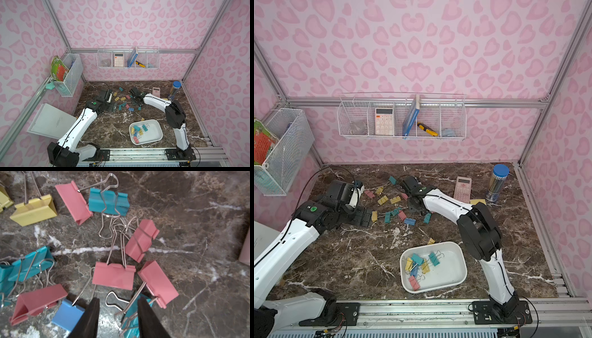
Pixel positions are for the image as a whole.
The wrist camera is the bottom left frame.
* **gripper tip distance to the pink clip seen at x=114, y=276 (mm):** 39
